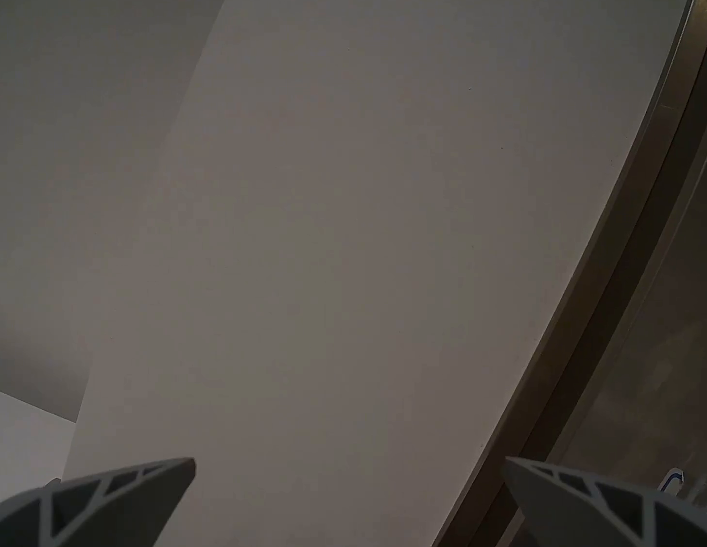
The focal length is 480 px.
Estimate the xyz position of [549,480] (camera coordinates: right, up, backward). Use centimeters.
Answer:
(4.0, -4.1, -8.9)

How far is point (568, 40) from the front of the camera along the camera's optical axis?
306 millimetres

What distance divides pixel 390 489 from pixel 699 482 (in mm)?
213

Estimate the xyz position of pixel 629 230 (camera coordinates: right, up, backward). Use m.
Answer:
(0.186, 0.031, -0.312)

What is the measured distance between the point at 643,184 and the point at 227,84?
0.280 m

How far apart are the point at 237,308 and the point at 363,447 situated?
0.131 metres

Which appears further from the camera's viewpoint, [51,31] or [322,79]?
[51,31]

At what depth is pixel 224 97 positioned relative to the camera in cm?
30.1

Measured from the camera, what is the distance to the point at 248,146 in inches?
11.96

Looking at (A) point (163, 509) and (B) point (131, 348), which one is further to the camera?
(B) point (131, 348)

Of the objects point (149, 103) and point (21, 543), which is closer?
point (21, 543)

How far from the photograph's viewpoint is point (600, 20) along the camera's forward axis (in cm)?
30.6

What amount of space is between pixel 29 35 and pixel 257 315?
1.760 feet

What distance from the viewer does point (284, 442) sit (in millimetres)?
319

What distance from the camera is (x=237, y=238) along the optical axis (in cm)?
30.8

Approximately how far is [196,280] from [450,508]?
0.246 metres

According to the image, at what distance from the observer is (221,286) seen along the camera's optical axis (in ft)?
1.015

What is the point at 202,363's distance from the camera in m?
0.313

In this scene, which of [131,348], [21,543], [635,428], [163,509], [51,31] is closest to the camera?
[21,543]

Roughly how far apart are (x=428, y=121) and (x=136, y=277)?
21.5cm

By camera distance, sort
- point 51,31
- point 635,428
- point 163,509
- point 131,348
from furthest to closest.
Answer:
point 51,31
point 131,348
point 635,428
point 163,509

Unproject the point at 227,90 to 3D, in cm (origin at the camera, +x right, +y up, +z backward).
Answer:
(-7.8, 11.6, -30.1)

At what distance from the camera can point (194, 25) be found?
56.1 centimetres
